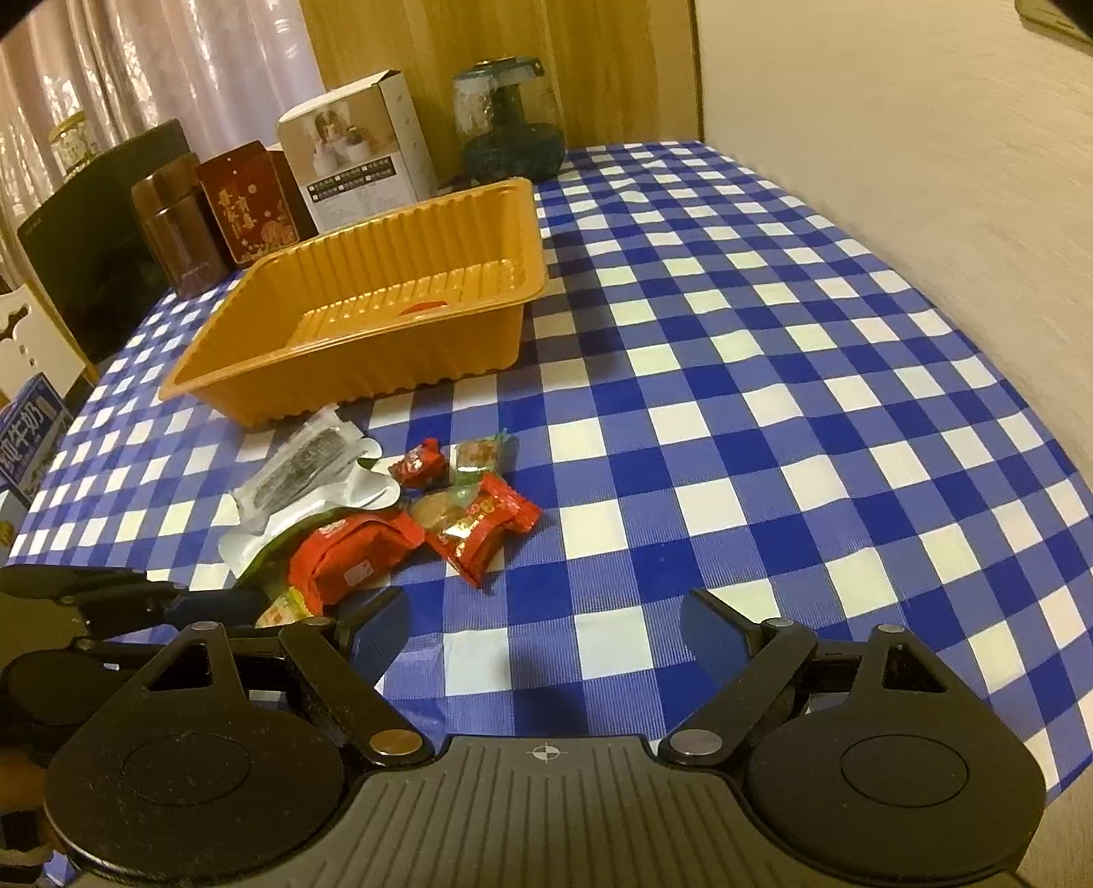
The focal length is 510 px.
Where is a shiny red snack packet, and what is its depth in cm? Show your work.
Pixel: (423, 464)
Opposite edges: (399, 482), (441, 452)
Size in the image = √((441 - 399)² + (482 - 452)²) = 52 px
Actual size ≈ 2.6 cm
Depth = focal length × actual size / size in the image = 510 × 2.6 / 52 = 25.5 cm
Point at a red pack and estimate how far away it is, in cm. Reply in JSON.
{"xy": [350, 550], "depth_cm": 21.4}
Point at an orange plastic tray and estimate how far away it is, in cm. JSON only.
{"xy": [411, 297], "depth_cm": 41.0}
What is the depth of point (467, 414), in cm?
29.5
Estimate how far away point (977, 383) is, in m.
0.242
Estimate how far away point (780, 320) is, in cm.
30.8
